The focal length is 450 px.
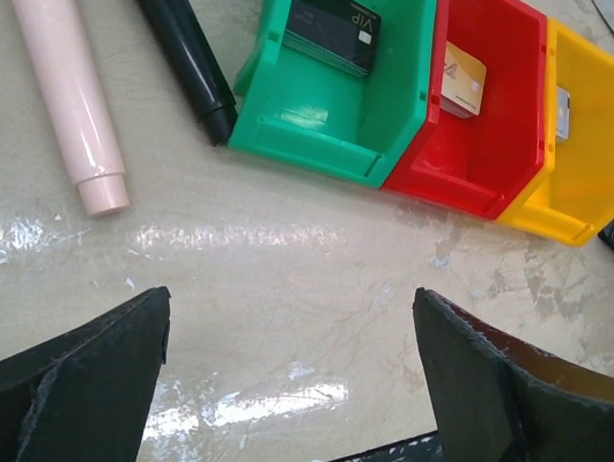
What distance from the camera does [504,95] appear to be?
1.302ft

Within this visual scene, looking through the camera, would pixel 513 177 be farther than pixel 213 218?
Yes

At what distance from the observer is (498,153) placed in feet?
1.282

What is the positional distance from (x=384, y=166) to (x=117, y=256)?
0.194 meters

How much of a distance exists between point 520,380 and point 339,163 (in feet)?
0.858

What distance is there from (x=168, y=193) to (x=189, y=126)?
5.1cm

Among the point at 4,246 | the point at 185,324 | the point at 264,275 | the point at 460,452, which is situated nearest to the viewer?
the point at 460,452

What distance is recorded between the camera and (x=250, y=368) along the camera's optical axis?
31.7 centimetres

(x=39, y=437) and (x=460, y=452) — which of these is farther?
(x=460, y=452)

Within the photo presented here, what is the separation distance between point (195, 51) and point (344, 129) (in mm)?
132

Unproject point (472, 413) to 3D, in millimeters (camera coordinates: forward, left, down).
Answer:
(95, -35, 38)

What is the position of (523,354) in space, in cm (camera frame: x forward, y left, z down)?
(8.8, -4.3, 2.4)

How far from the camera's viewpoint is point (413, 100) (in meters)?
0.309

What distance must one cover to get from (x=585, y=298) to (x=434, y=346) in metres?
0.446

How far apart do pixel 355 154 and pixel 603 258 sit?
358mm

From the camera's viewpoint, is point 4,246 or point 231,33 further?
point 231,33

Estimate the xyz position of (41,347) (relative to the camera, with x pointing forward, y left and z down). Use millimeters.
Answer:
(94, 55, 24)

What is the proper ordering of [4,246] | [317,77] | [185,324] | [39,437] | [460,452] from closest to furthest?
[39,437], [460,452], [4,246], [185,324], [317,77]

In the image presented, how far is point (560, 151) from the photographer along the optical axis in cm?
46.9

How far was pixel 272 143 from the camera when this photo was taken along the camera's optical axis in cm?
30.4

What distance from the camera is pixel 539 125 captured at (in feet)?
1.178

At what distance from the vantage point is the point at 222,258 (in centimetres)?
31.8

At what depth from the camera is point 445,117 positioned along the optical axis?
1.370 feet
